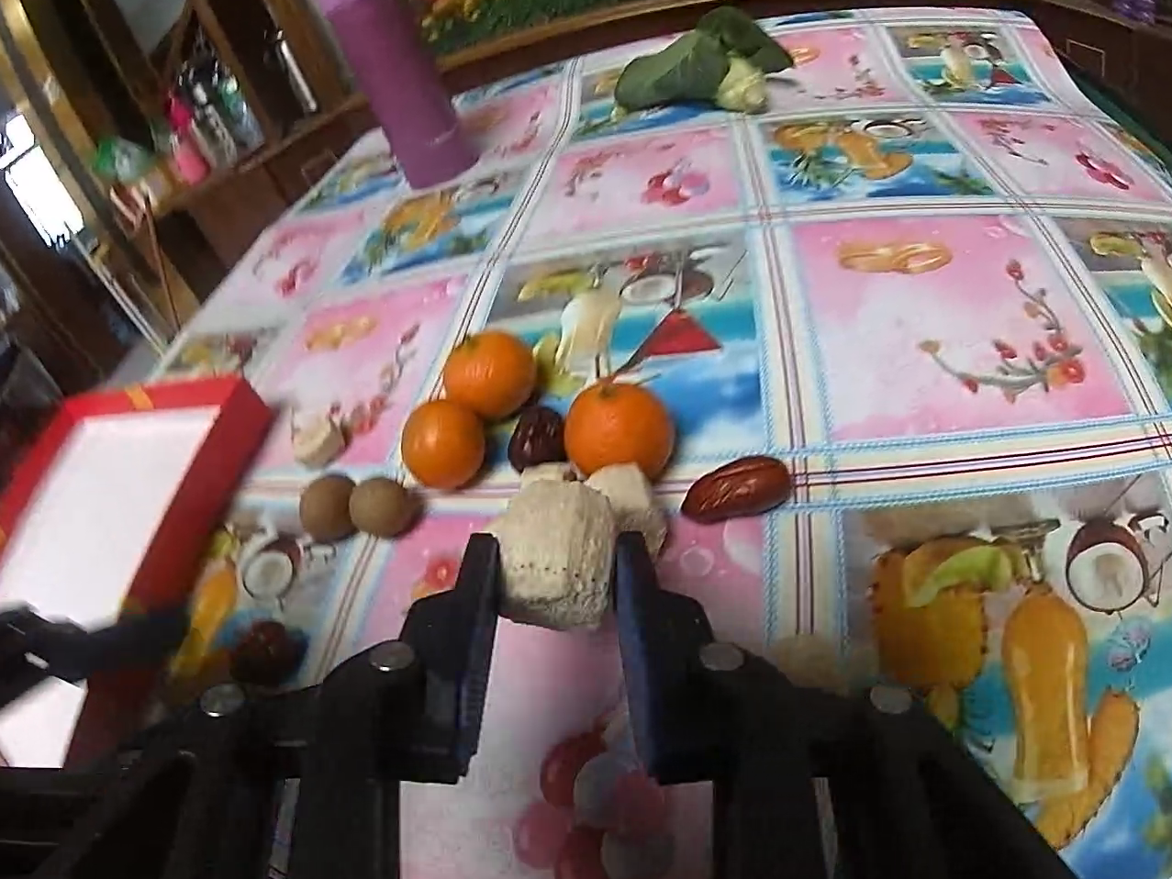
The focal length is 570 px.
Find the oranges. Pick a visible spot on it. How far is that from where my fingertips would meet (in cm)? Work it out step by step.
Where the fingertips would meet: pixel (555, 566), depth ≈ 12.9 cm
Oranges: pixel (619, 429), depth ≈ 16.1 cm
Ahead = object depth - fingertip depth = 16.1 - 12.9 = 3.2 cm
Right of the fingertips ≈ 1.8 cm
Down from the fingertips ≈ -3.1 cm
Straight-line distance = sqrt(ahead^2 + right^2 + down^2) = sqrt(3.2^2 + 1.8^2 + (-3.1)^2) = 4.8 cm
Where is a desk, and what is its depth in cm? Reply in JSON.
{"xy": [972, 319], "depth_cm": 17.0}
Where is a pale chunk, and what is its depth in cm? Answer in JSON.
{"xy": [559, 562], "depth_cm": 11.0}
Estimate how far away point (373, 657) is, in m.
0.077
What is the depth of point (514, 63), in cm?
113.3
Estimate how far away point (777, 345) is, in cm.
19.6
